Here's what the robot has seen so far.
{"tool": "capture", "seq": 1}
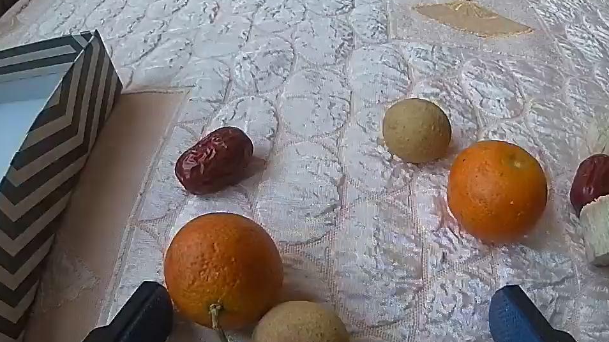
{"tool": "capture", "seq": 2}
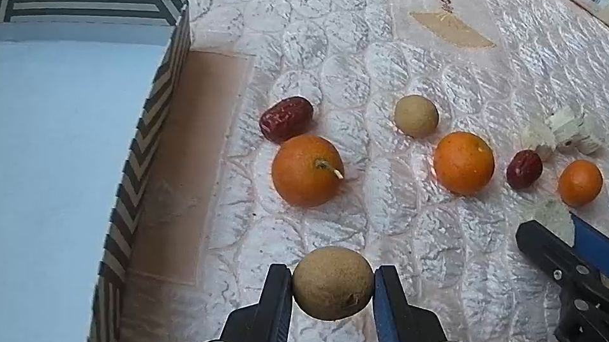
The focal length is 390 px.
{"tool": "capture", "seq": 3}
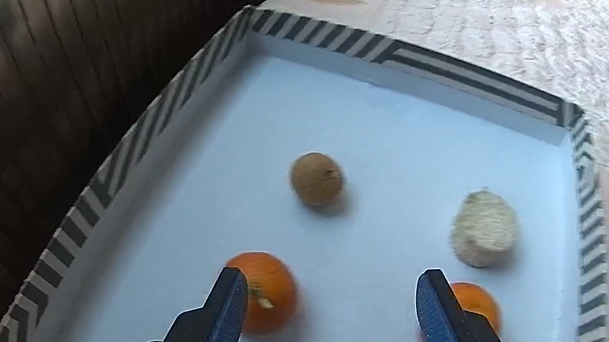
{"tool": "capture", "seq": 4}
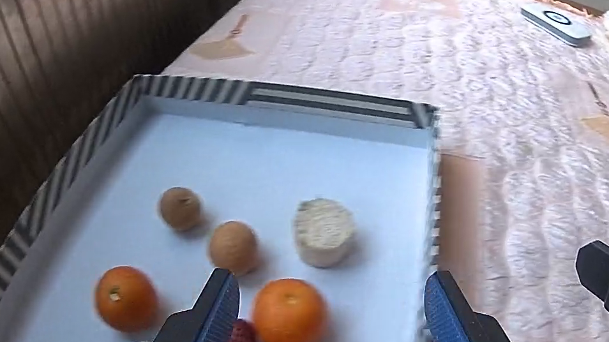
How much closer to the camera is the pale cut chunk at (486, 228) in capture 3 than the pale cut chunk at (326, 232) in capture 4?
2.8 centimeters

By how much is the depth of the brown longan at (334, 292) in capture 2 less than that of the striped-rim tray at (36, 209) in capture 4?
7.5 centimeters

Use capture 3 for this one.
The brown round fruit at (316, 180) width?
~2.4 centimeters

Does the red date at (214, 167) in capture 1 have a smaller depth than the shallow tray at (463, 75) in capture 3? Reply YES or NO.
YES

